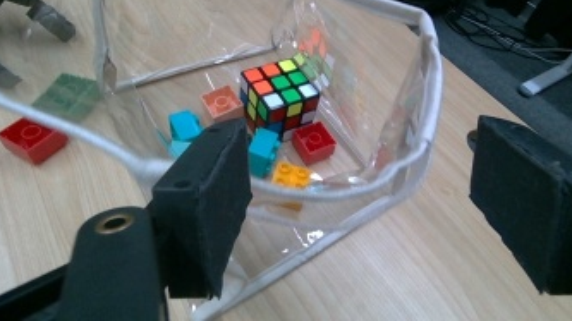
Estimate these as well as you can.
Operator: I want to know how far the colour cube at pixel column 280, row 95 is from the camera.
Robot: 340 mm
Operator: Give me the width of the colour cube at pixel column 280, row 95, please.
Robot: 72 mm
